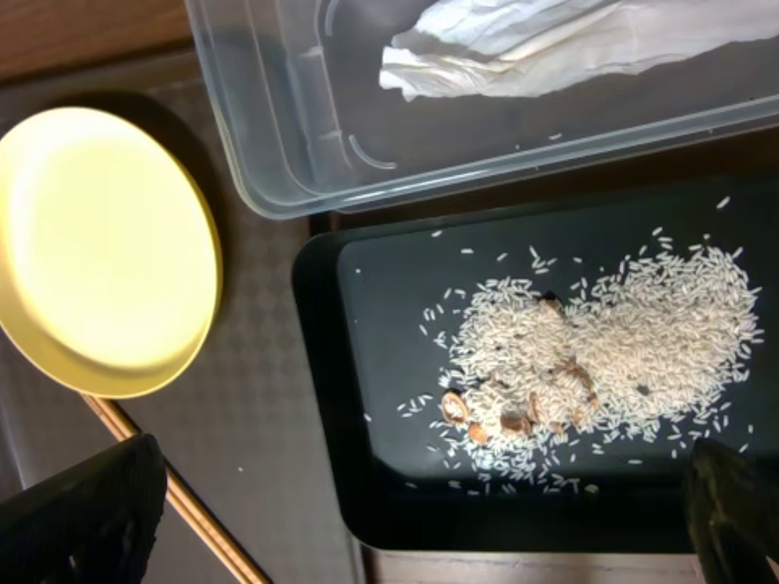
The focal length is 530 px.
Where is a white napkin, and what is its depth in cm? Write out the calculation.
Position in the image: (585, 39)
Edge pixels: (382, 52), (770, 38)
Size in the image = sqrt((770 - 382)^2 + (52 - 38)^2) = 388 px
Actual size ≈ 17.9 cm
Distance = focal length * actual size / size in the image = 530 * 17.9 / 388 = 24.5 cm
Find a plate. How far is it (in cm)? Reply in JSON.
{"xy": [96, 252], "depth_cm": 35.0}
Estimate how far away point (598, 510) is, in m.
0.306
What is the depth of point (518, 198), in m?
0.285
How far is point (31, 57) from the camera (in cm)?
33.6
